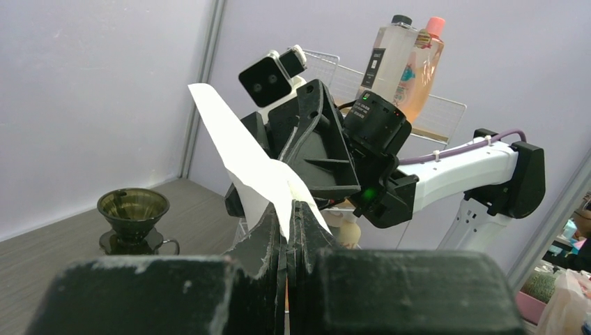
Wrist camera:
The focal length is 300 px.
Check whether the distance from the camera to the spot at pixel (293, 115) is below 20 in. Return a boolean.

True

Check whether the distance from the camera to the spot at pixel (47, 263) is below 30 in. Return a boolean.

True

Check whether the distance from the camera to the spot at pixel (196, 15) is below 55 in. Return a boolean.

True

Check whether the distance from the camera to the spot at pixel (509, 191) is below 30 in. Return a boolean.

True

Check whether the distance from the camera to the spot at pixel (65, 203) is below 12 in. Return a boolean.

False

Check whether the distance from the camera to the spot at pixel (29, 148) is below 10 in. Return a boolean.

False

